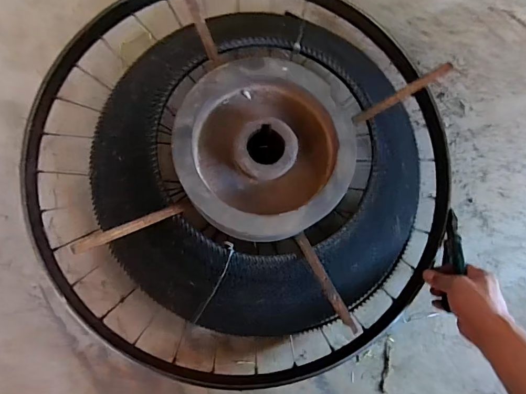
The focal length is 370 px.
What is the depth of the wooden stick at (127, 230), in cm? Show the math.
Edge pixels: (70, 249), (185, 207)
Physical size ≈ 13.6 cm
Size in pixels = √((185 - 70)² + (249 - 207)²) = 122 px
Depth = focal length · physical size / size in pixels = 370 · 13.6 / 122 = 41.2 cm
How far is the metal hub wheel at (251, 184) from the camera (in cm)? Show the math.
Edge pixels: (171, 146), (357, 146)
Physical size ≈ 20.8 cm
Size in pixels = 357 - 171 = 186 px
Depth = focal length · physical size / size in pixels = 370 · 20.8 / 186 = 41.4 cm
